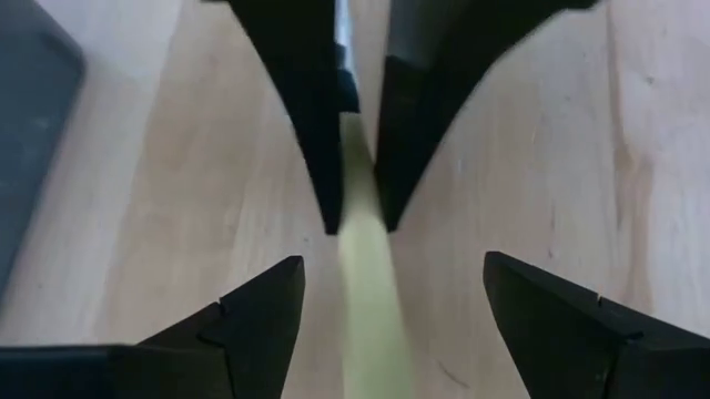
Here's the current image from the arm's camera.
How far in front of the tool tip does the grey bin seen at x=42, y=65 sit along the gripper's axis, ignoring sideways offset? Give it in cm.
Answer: Roughly 4.8 centimetres.
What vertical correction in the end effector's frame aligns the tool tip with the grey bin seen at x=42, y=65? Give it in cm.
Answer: Up 5.8 centimetres.
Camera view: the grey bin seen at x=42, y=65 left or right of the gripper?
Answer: Left.
